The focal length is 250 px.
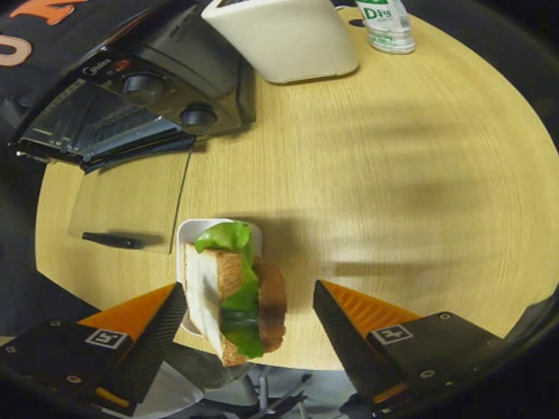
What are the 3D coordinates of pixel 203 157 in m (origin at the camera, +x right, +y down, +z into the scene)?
(-0.096, -0.076, 0.305)

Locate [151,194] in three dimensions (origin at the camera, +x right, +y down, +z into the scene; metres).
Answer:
(-0.182, -0.024, 0.324)

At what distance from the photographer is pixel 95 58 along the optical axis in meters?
0.112

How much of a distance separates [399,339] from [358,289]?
0.516ft

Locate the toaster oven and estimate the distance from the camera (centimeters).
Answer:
(141, 97), 16.6 centimeters

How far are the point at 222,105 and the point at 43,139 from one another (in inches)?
13.77

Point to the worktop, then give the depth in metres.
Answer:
(402, 170), 0.232 metres

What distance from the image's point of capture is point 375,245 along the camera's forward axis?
23.0 centimetres

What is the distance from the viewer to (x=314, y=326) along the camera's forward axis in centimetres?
23.1

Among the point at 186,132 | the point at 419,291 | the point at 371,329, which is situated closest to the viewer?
the point at 371,329

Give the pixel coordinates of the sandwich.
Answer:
[235, 292]

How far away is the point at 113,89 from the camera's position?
0.502 ft

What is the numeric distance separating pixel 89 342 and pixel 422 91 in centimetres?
37.3

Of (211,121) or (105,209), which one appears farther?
(105,209)

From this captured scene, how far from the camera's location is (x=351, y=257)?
23.4 centimetres

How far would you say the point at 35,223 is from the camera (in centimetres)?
48.6

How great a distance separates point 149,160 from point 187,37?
228 mm

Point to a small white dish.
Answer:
[190, 235]

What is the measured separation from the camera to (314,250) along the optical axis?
0.808 feet

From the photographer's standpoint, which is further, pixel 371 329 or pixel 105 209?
pixel 105 209

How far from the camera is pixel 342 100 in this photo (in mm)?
263
